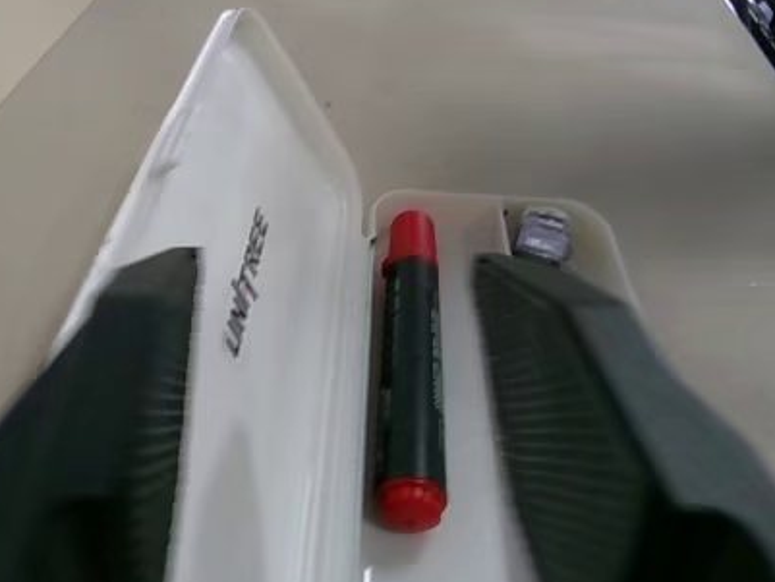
Planning a pinch grasp: is the red-capped black marker narrower than the 4 cm finger gap? Return a boolean.

true

Quick one: depth of the red-capped black marker? Roughly is fine. Reply in plain English.

The red-capped black marker sits about 20 cm away.

